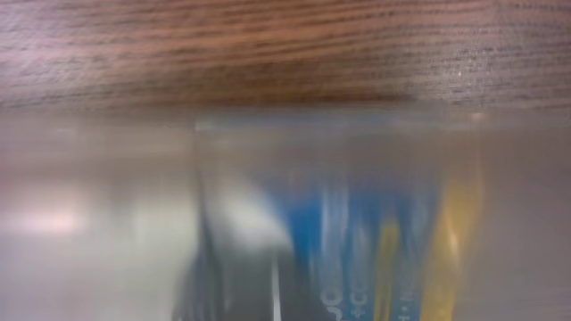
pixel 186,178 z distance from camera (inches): 4.4
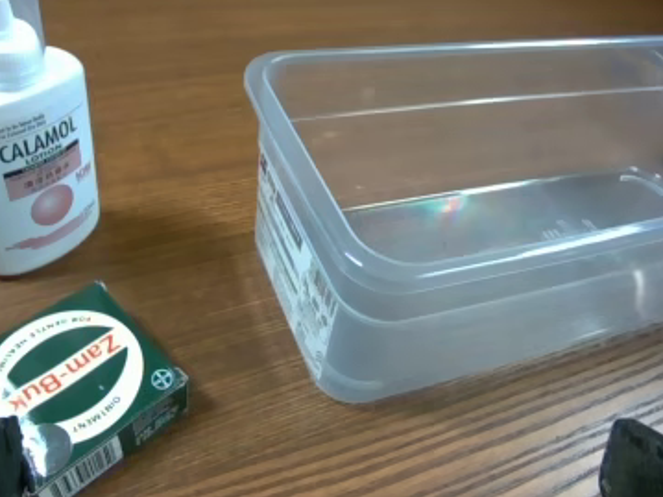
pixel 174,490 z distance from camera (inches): 8.6
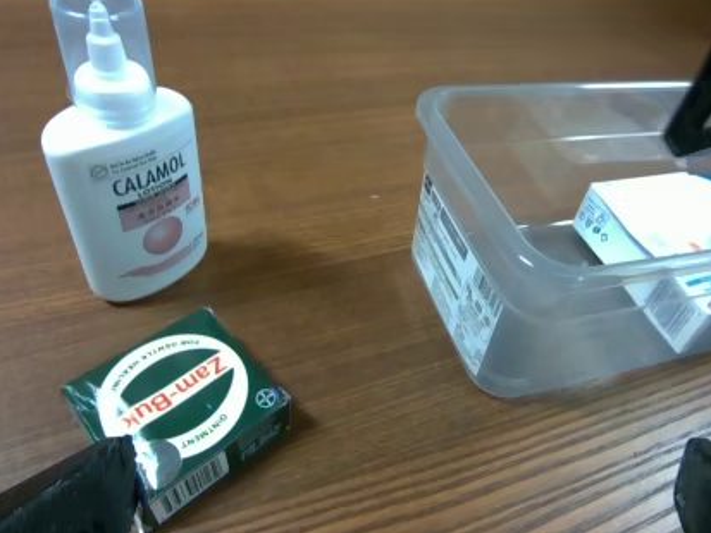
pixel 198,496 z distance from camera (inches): 8.7
